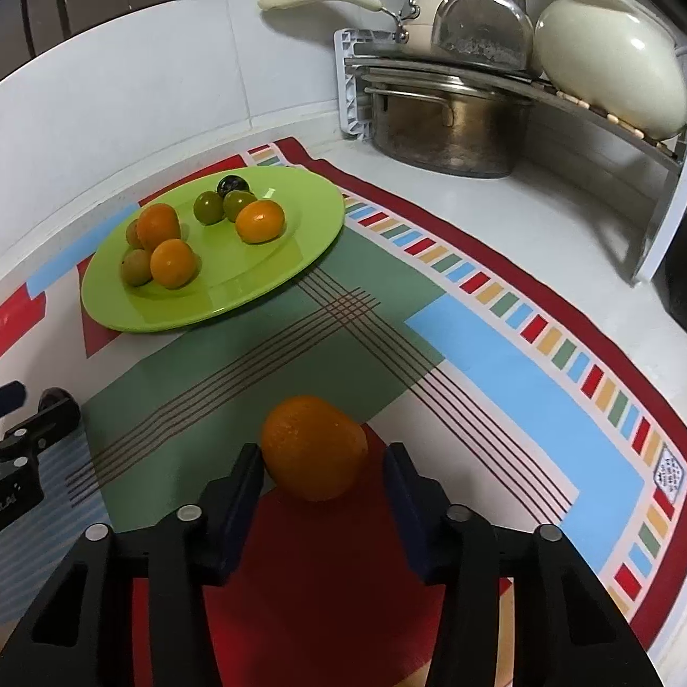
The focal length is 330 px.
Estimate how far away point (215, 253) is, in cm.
22.5
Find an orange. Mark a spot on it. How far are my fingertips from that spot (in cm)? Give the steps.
Where the fingertips would meet: pixel (325, 452), depth ≈ 12.9 cm
Orange: pixel (314, 447), depth ≈ 10.6 cm
Forward = object depth - fingertip depth = 10.6 - 12.9 = -2.3 cm
Right of the fingertips ≈ -0.4 cm
Down from the fingertips ≈ -0.9 cm
Total distance = sqrt(forward^2 + right^2 + down^2) = sqrt((-2.3)^2 + (-0.4)^2 + (-0.9)^2) = 2.5 cm
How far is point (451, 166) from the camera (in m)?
0.285
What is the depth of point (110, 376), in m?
0.175
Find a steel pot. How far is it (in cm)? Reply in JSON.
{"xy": [445, 132], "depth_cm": 25.4}
